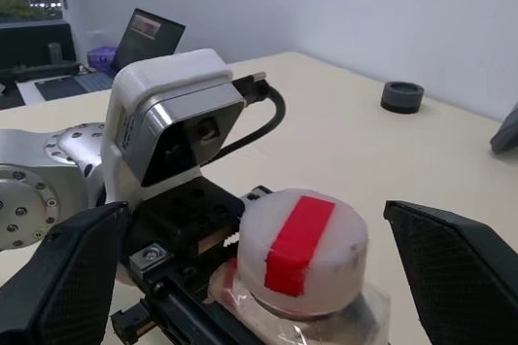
Prompt: How wide is the red strip at 292,252 from the gripper's point of view? Tell me briefly.
Response: About 1.2 centimetres, judging by the image.

Prompt: depth of the bottle
Tell me briefly.
Response: Approximately 10.4 centimetres.

